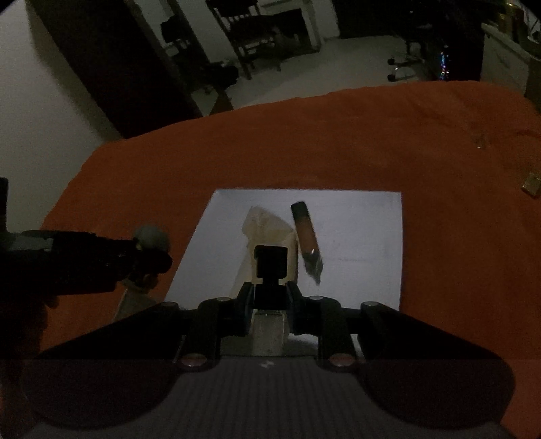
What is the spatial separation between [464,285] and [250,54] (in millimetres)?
2908

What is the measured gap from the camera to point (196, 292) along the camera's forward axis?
389mm

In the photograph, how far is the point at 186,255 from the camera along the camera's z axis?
44.0 cm

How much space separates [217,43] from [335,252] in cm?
274.0

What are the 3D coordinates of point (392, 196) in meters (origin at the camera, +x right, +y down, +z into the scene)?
(0.193, -0.057, 0.371)

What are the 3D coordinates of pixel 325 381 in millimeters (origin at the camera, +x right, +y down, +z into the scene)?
(12, 33, 49)

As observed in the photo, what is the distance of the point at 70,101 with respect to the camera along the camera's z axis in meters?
1.088

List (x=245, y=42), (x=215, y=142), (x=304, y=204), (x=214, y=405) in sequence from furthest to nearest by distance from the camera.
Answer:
(x=245, y=42)
(x=215, y=142)
(x=304, y=204)
(x=214, y=405)

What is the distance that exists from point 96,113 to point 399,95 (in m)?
1.762

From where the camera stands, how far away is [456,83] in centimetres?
51.4

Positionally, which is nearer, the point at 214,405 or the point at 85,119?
the point at 214,405

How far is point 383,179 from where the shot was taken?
43.4cm

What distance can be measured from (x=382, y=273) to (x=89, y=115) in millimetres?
1848

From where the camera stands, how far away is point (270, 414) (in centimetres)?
4.0

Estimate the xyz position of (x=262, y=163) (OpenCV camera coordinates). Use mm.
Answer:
(-19, -156, 571)

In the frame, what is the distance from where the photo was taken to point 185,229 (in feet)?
1.756

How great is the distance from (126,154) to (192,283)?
32.08 inches

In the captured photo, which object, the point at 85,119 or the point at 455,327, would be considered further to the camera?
the point at 85,119

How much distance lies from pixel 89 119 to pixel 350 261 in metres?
1.792

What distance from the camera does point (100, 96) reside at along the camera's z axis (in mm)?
1210

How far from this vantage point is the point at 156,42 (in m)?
0.976

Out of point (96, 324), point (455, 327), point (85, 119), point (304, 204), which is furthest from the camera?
point (85, 119)

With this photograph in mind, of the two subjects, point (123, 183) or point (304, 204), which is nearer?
point (304, 204)
